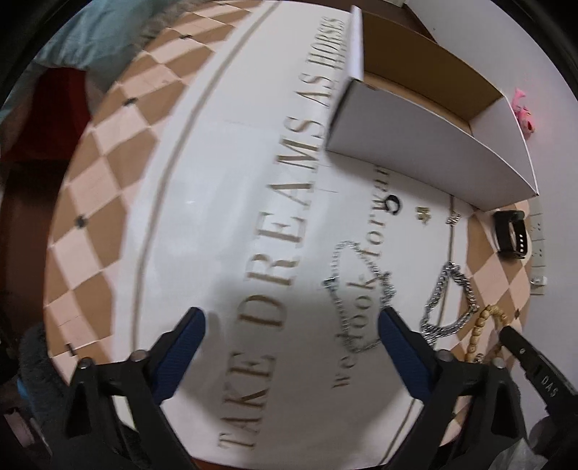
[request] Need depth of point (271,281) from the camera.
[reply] 5.1 in.
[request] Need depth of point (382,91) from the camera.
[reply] 3.0 in.
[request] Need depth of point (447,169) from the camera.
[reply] 4.7 in.
